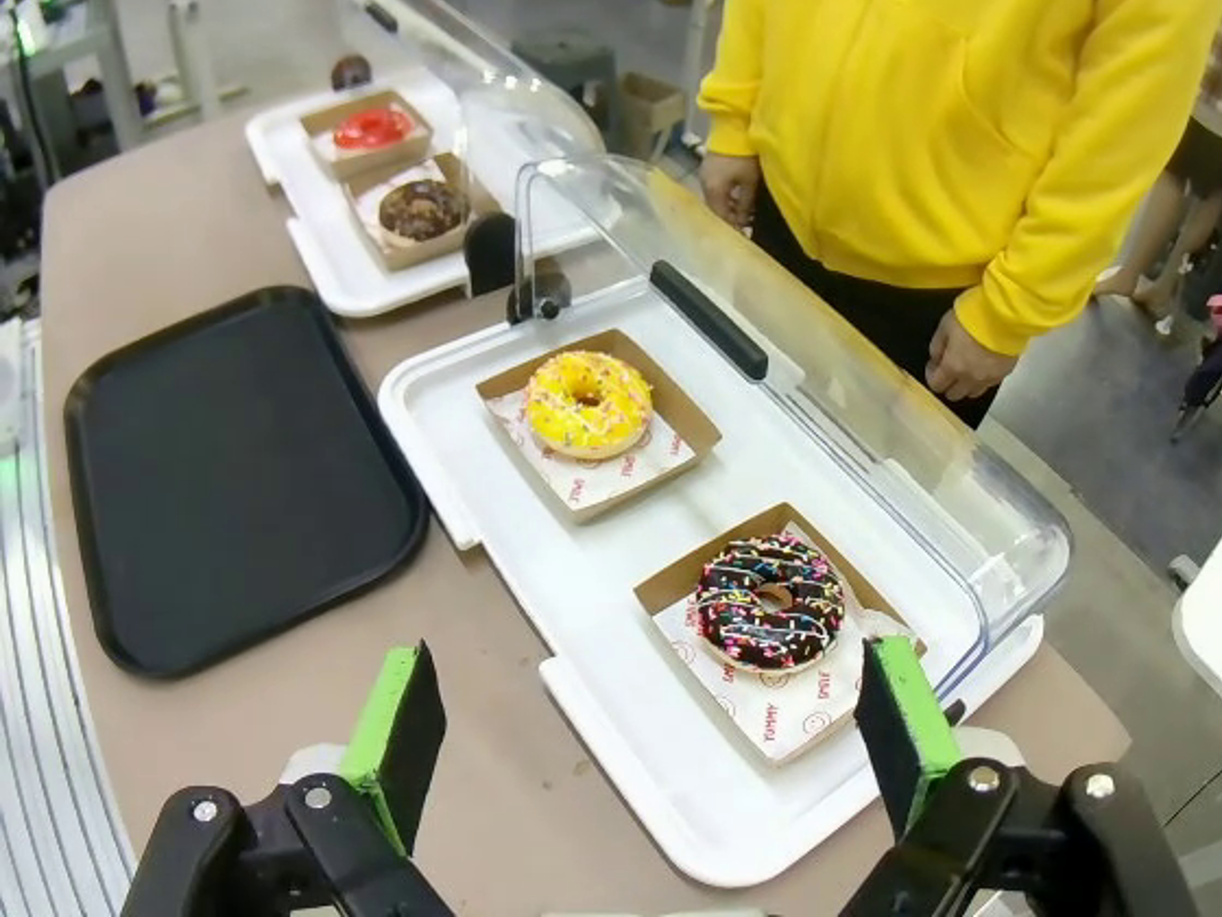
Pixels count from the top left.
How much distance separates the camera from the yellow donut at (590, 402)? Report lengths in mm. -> 586mm or so.
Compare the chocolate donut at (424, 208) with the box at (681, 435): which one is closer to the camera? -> the box
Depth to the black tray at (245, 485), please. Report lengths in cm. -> Estimated at 52.8cm.
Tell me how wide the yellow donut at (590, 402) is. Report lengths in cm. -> It measures about 9.1cm.
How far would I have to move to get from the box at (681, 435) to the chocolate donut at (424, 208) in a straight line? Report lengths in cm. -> About 36.6cm, straight-line.
